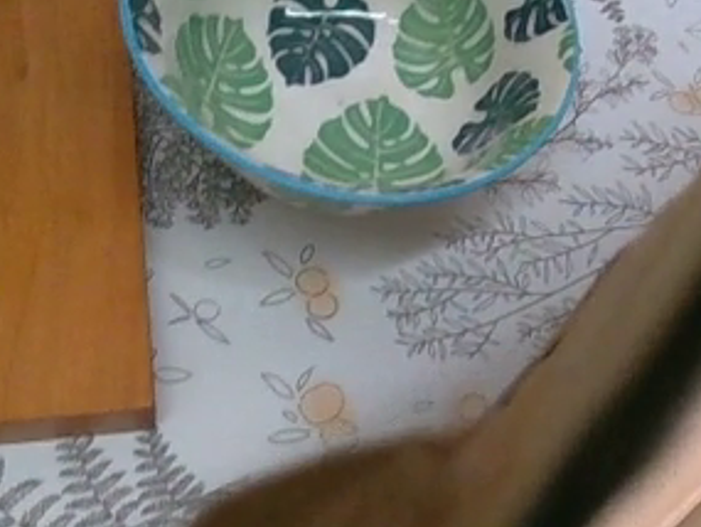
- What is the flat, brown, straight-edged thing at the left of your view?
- A wooden board
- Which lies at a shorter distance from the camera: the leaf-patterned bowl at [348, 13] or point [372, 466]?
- Point [372, 466].
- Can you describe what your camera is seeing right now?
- A bowl decorated with green leaves sits at the top of the view, on a pale cloth printed with plants and orange fruit. A flat piece of brown wood lies along the left side. Something blurry, tan and dark, is close to the camera at the lower right.
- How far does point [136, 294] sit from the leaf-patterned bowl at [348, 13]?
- 11.9cm.
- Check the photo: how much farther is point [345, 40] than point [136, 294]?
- 5.6cm.
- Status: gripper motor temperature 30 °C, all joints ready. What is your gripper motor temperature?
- 30 °C
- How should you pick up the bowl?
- Grip it gently by the rim and keep it level, since it may be breakable.
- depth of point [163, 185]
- 28.8cm.
